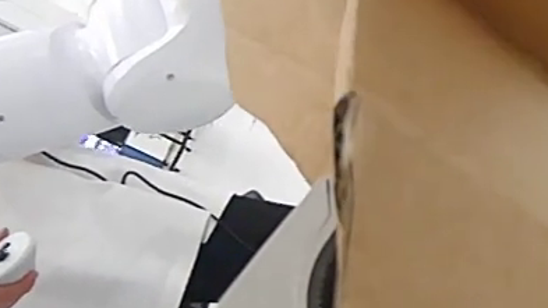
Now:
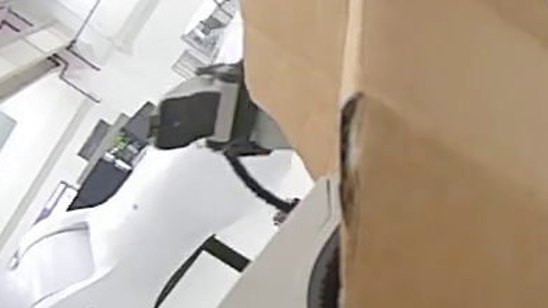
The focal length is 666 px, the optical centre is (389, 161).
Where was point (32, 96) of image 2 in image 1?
out of view
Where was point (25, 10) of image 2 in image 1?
out of view
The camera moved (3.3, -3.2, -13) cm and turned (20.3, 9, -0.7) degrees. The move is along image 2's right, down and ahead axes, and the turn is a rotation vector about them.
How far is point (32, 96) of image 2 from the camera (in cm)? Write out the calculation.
Same point in image 1: out of view, so can't triangulate
Estimated depth ≈ 624.0 cm
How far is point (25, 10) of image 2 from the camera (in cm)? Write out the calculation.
Same point in image 1: out of view, so can't triangulate
Estimated depth ≈ 659.3 cm
